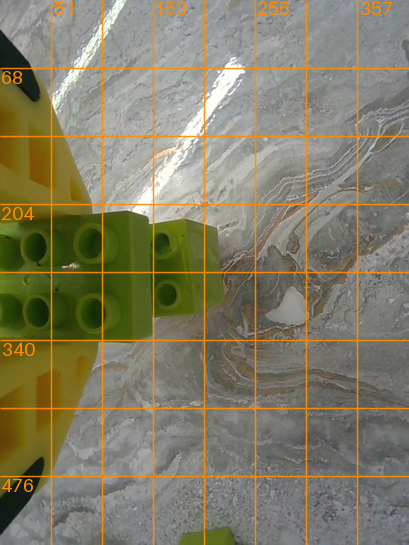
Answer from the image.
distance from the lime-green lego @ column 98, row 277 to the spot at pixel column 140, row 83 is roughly 16.0 centimetres
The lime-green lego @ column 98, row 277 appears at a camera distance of 7.8 centimetres.
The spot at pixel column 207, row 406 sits 19.0 centimetres from the camera.
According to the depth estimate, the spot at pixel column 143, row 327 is 8.1 centimetres from the camera.
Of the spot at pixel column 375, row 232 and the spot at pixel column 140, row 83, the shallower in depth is the spot at pixel column 375, row 232.
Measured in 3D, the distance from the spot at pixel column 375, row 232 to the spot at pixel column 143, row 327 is 12.9 centimetres.
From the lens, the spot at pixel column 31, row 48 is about 21.5 centimetres away.
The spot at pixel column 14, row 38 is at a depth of 21.9 centimetres.
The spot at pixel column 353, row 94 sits 15.9 centimetres from the camera.
